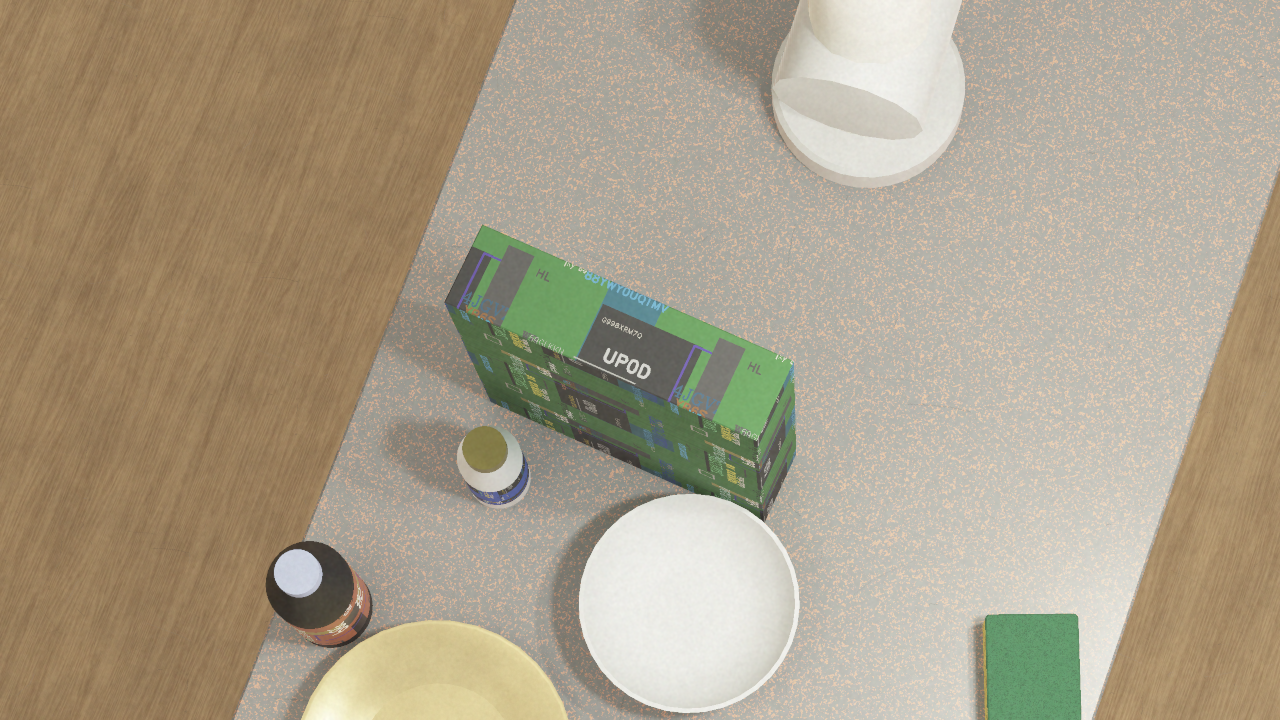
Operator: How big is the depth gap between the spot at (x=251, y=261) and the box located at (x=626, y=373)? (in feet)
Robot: 4.3ft
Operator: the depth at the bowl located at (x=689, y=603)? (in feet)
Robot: 7.3ft
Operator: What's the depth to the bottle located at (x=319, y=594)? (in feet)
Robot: 6.9ft
